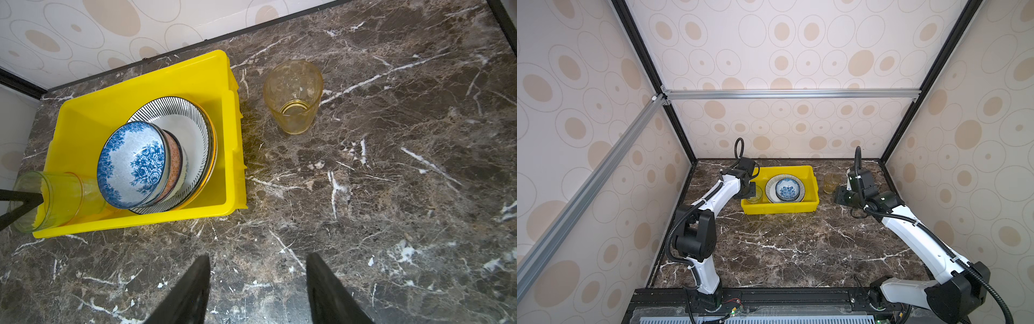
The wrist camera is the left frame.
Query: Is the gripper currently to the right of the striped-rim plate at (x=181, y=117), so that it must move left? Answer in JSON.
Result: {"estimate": true}
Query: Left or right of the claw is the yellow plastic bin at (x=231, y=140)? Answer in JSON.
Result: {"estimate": "left"}
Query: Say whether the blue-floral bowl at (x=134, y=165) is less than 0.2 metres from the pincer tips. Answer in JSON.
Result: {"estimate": false}
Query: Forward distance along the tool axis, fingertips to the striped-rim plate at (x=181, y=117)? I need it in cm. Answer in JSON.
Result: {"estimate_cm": 28.7}
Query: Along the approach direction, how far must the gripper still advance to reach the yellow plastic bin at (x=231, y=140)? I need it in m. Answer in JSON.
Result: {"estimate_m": 0.172}
